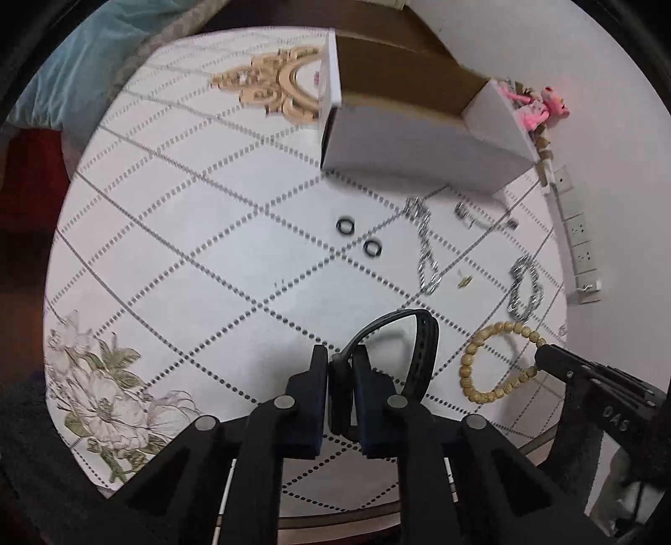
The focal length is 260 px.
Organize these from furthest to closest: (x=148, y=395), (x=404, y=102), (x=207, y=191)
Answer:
(x=404, y=102) > (x=207, y=191) > (x=148, y=395)

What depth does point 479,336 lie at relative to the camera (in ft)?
0.617

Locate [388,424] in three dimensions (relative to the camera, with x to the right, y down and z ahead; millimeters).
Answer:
(16, 44, 72)

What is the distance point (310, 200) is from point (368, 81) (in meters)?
0.156

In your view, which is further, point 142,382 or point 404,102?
point 404,102

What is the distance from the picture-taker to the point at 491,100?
0.604 feet

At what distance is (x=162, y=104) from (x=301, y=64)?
16.2 centimetres

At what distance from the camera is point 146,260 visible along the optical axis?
152 millimetres

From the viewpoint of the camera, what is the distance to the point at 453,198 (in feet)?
0.692

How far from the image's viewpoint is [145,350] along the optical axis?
141 millimetres

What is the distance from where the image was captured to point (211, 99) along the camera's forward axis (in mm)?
185

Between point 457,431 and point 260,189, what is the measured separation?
189 mm

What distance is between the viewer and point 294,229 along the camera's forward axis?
17.7 centimetres

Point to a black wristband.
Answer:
(421, 351)

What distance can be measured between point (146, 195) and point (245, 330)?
0.141 metres

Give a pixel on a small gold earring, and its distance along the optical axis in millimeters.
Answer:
[463, 281], 196 millimeters

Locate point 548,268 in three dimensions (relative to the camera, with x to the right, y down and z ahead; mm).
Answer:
(246, -20, 226)

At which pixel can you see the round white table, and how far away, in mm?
[188,251], 160 mm

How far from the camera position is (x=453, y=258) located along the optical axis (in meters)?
0.198

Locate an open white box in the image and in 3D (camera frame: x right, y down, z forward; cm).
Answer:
(419,147), at (5.9, -10.0, 16.1)

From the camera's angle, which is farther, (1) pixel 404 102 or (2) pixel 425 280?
(1) pixel 404 102
